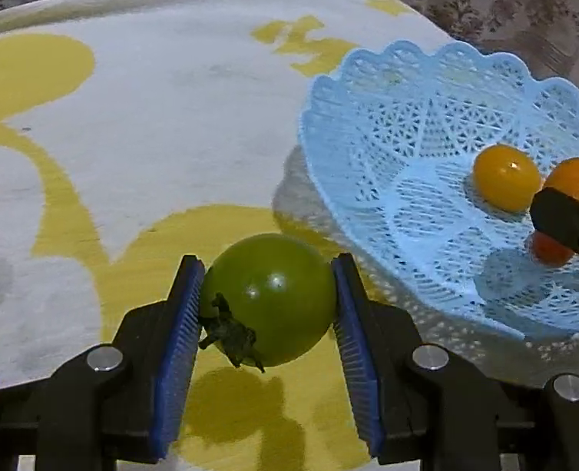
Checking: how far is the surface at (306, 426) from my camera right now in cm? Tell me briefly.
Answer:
Somewhere near 19.3 centimeters.
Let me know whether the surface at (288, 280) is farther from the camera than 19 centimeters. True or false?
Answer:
false
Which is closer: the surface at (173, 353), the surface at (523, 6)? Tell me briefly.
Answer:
Should be the surface at (173, 353).
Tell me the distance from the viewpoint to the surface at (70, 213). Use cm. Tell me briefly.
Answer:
Estimated at 24.8 centimeters.
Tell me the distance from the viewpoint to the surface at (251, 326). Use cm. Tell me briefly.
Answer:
10.6 centimeters from the camera.
